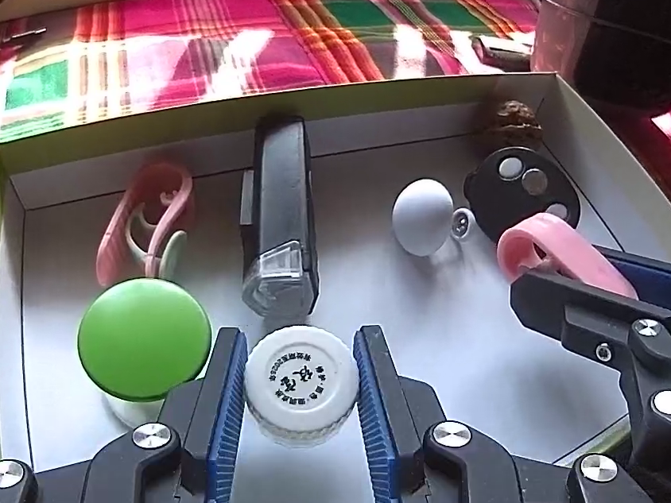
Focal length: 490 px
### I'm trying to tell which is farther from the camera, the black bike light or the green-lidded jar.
The black bike light

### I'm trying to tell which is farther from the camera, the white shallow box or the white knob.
The white shallow box

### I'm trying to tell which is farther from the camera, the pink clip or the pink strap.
The pink strap

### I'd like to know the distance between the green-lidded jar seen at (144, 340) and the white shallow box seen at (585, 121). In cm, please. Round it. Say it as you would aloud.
Twenty centimetres

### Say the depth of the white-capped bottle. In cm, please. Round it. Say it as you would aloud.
Eleven centimetres

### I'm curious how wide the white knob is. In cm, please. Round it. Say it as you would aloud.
Two centimetres

